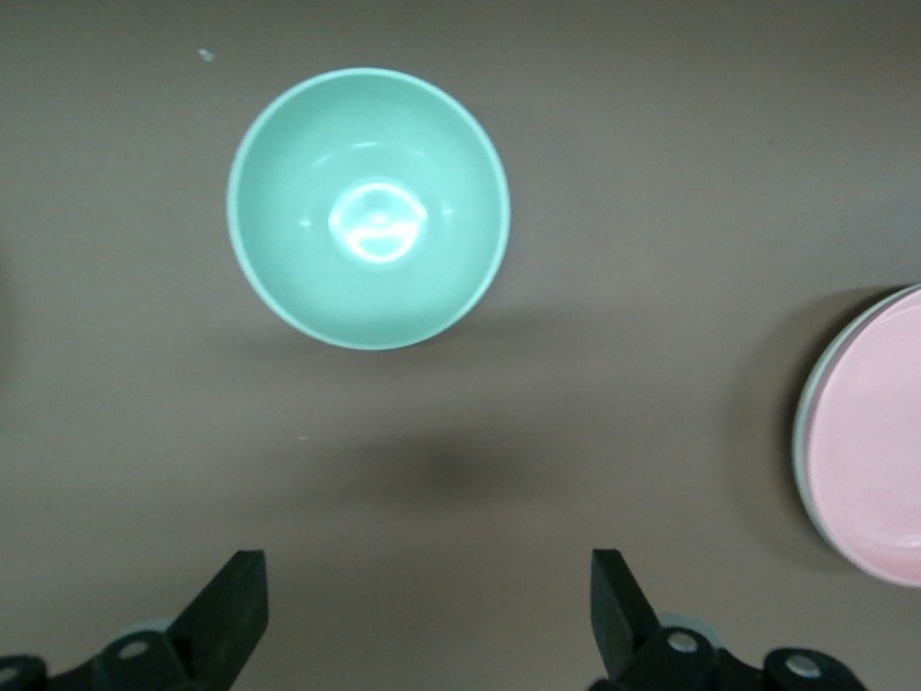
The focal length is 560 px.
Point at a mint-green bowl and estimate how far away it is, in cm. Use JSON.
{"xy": [370, 209], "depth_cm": 31.3}
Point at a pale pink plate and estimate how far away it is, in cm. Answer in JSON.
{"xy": [875, 441], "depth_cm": 35.7}
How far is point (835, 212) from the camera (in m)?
0.345
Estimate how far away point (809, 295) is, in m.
0.351
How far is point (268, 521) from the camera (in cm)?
34.4
